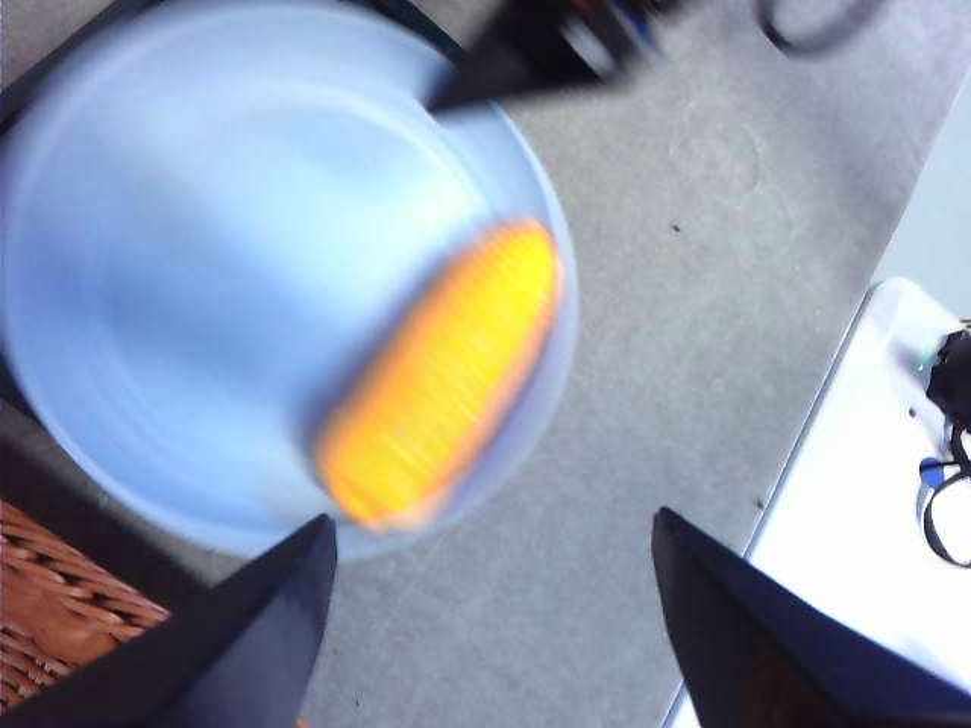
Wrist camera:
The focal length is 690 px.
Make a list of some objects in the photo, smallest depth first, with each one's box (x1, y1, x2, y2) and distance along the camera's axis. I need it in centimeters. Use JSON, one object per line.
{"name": "brown wicker basket", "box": [0, 499, 168, 713], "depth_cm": 22.8}
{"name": "light blue plate", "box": [2, 2, 577, 558], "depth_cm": 25.7}
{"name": "white table", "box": [746, 279, 971, 690], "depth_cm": 39.1}

